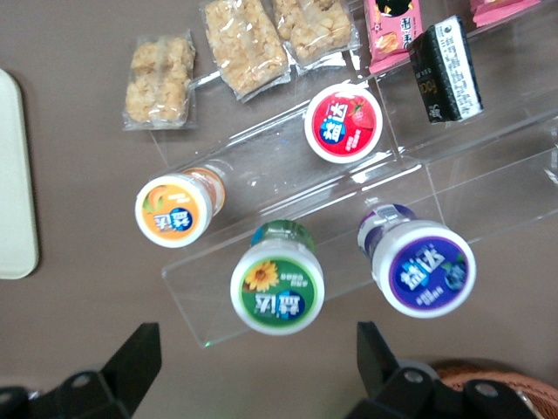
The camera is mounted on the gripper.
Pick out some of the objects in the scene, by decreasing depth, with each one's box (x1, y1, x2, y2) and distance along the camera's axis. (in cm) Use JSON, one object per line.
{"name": "white plastic object", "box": [0, 69, 38, 279], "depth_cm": 43.9}
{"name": "clear plastic tray", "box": [153, 2, 558, 346], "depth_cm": 40.5}
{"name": "brown woven basket", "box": [437, 365, 558, 419], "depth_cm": 40.5}
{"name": "pink snack package", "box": [364, 0, 423, 74], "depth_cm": 31.6}
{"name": "black snack package", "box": [408, 16, 483, 123], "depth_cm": 25.1}
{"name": "white plastic object", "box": [135, 168, 225, 248], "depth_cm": 25.0}
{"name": "white plastic object", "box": [304, 84, 383, 163], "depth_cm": 23.6}
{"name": "white plastic object", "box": [230, 220, 324, 335], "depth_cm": 19.3}
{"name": "white plastic object", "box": [357, 205, 477, 319], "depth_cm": 18.8}

